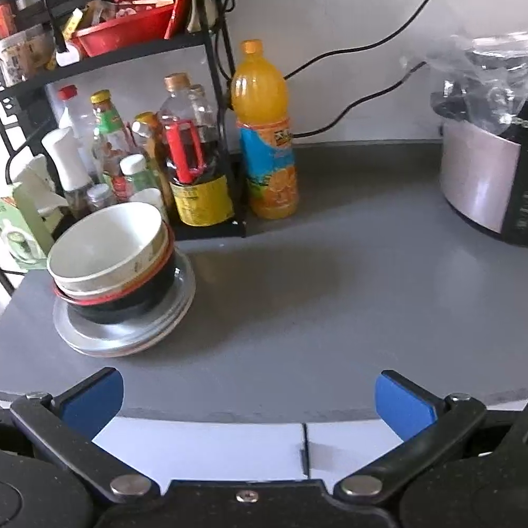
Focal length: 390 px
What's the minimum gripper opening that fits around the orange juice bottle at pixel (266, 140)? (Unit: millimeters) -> 74 millimeters
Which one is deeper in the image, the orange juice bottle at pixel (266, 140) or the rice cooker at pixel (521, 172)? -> the orange juice bottle
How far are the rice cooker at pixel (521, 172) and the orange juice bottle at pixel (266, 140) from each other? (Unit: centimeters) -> 37.0 centimeters
